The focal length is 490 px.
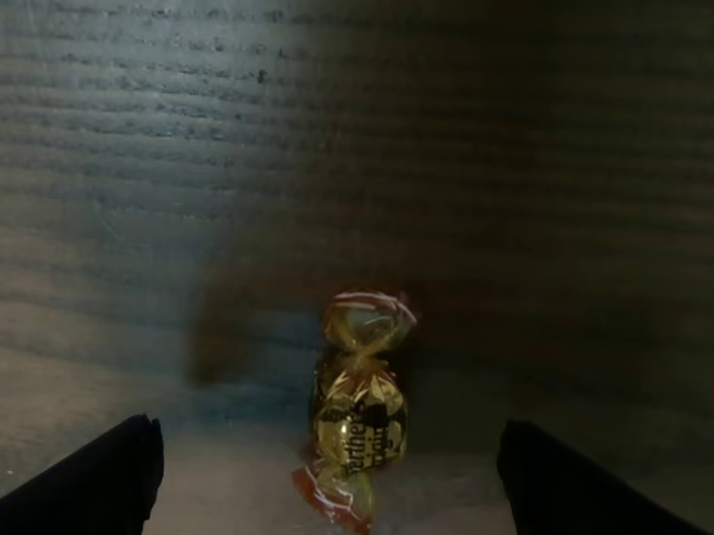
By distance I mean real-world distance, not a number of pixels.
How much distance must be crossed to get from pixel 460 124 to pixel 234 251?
0.05m

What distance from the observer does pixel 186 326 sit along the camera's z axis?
0.10 m

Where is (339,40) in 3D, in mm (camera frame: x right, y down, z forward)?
(-3, -39, 84)

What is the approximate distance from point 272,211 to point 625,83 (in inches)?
2.63

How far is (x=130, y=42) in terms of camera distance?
3.30 inches

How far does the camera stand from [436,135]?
0.09 metres

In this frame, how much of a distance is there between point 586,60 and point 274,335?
0.08 m

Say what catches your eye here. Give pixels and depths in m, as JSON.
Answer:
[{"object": "loose candy", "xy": [357, 409], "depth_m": 0.097}]

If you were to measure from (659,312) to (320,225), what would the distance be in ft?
0.23

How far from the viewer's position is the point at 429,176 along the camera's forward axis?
0.09 metres

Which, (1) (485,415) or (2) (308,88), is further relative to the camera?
(1) (485,415)

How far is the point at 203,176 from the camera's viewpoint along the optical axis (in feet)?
0.30

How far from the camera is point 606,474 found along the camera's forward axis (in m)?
0.07

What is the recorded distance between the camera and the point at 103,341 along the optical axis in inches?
4.14

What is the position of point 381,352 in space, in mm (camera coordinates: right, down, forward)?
(5, 18, 105)

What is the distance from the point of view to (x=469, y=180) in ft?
0.30
